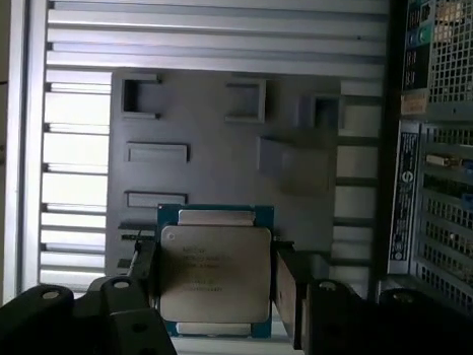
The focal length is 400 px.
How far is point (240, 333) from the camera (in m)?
0.157
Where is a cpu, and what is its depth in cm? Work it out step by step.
Position in the image: (215, 275)
Endpoints: (214, 335), (215, 207)
Apparent span = sqrt((215 - 214)^2 + (335 - 207)^2) = 128 px
Physical span ≈ 5.0 cm
Depth = focal length * physical span / apparent span = 400 * 5.0 / 128 = 15.6 cm
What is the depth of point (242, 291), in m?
0.155
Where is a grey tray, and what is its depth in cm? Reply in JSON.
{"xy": [203, 130], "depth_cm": 38.2}
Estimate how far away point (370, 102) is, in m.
0.383
